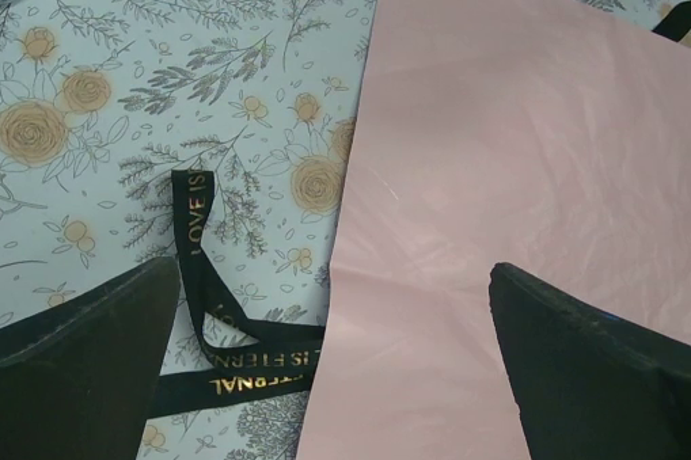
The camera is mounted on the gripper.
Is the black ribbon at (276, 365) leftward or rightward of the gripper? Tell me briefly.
From what I can see, left.
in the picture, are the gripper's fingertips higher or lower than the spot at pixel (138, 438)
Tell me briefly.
In the picture, the gripper's fingertips appear higher than the spot at pixel (138, 438).
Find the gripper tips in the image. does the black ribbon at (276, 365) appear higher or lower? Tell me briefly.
In the image, the black ribbon at (276, 365) appears lower than the gripper tips.
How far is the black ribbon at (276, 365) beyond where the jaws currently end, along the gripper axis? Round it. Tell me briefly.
5cm ahead.
